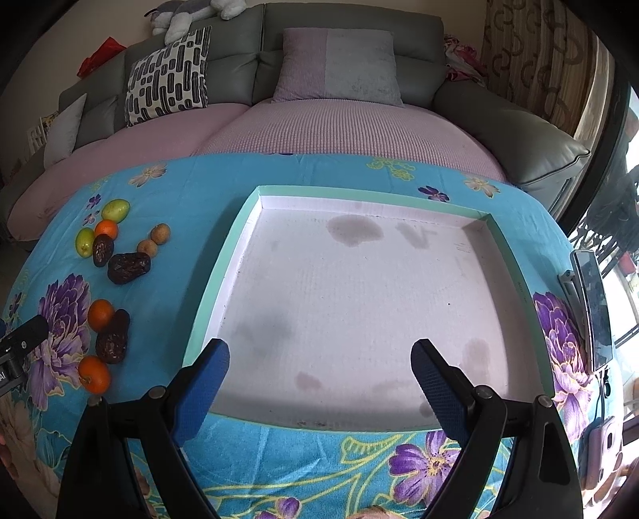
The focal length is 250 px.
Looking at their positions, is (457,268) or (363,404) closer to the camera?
(363,404)

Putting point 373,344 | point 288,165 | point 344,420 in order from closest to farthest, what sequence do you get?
1. point 344,420
2. point 373,344
3. point 288,165

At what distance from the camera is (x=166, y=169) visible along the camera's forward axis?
35.8 cm

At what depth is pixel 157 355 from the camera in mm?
169

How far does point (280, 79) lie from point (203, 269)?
2.370 feet

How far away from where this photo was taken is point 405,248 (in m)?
0.246

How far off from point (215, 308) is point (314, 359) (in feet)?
0.291

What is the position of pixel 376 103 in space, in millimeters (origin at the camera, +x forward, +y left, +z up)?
(593, -176, 517)

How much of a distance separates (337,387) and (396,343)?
59mm

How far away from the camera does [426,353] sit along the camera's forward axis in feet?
0.295

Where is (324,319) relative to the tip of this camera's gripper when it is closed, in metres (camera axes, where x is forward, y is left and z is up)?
(0.067, -0.004, 0.000)

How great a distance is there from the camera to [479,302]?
0.205 metres

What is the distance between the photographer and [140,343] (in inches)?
6.84

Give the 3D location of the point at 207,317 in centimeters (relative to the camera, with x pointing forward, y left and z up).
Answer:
(17.2, 8.4, -3.3)

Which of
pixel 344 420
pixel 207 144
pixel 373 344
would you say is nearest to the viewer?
pixel 344 420

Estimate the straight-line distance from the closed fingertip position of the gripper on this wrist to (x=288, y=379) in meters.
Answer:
0.059

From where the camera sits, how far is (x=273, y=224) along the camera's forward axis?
26.3 cm

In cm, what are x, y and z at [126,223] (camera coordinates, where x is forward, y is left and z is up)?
(27.8, 28.7, 7.6)

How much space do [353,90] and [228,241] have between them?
2.204 feet

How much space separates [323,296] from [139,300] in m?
0.188

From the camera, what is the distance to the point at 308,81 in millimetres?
574

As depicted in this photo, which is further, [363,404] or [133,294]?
[133,294]

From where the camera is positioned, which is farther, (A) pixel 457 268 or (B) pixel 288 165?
(B) pixel 288 165

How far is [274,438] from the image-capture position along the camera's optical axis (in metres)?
0.141

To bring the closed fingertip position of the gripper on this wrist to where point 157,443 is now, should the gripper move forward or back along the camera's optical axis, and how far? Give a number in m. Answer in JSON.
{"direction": "back", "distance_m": 0.086}

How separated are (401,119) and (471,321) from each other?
0.543 meters

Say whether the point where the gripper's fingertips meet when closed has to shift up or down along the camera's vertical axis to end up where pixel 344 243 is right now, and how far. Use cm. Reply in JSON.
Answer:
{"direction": "up", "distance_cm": 6.8}
